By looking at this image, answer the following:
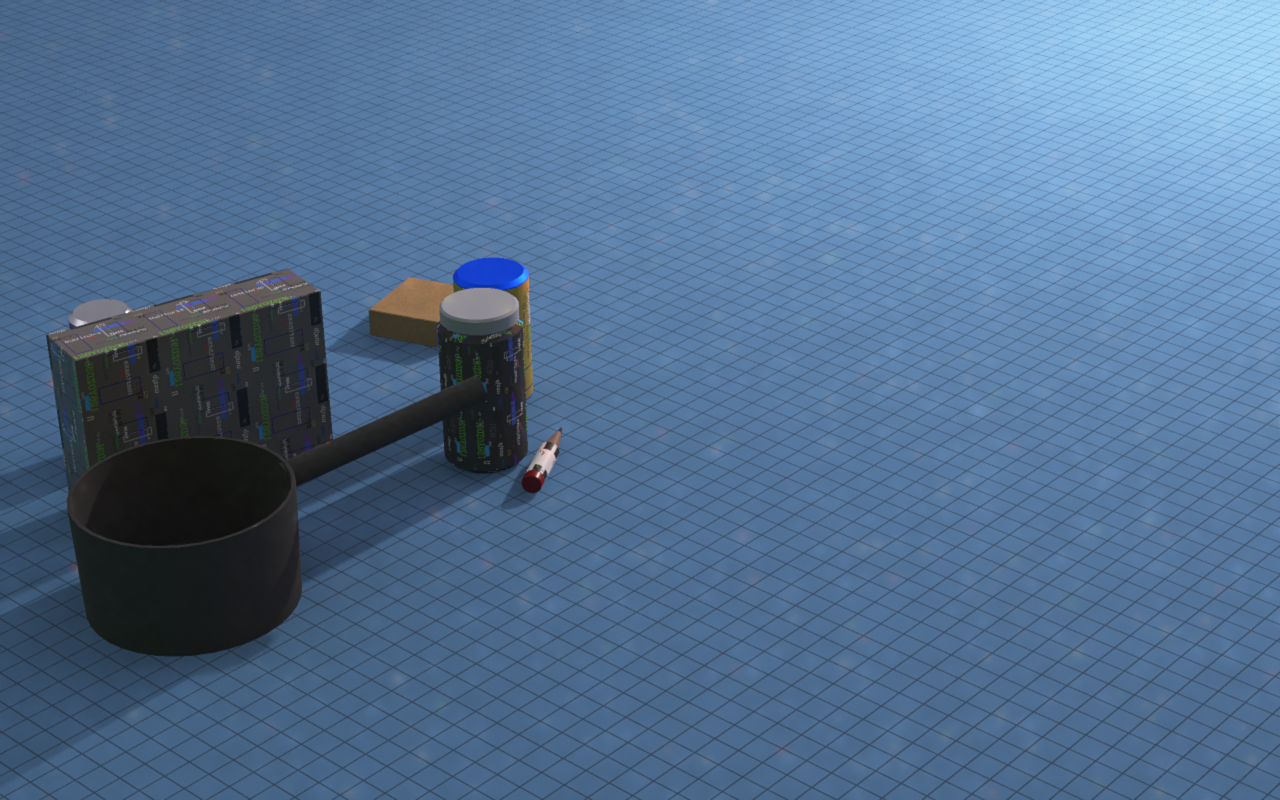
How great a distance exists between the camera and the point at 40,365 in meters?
2.175

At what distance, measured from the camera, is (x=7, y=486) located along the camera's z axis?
77.74 inches

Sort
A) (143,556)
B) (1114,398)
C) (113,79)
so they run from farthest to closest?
(113,79) → (1114,398) → (143,556)

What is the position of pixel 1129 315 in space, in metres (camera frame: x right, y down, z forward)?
(0.465, -0.080, 2.239)

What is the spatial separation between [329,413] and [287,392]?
4.8cm

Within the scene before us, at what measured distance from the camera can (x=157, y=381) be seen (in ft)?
6.163

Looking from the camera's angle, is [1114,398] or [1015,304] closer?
[1114,398]

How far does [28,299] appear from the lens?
2.304 m

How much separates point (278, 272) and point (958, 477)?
59.3cm

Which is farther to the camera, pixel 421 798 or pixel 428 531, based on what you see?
pixel 428 531

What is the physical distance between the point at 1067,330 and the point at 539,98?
0.827 meters

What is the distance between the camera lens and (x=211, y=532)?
1.883m

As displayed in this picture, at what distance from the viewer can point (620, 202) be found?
250.1 centimetres

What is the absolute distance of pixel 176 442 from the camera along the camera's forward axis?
1.845 metres

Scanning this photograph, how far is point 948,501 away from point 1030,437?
13.6 cm

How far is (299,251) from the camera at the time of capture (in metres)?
2.398

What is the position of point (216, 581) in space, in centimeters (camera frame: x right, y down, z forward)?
(-30.9, 13.2, 172.1)
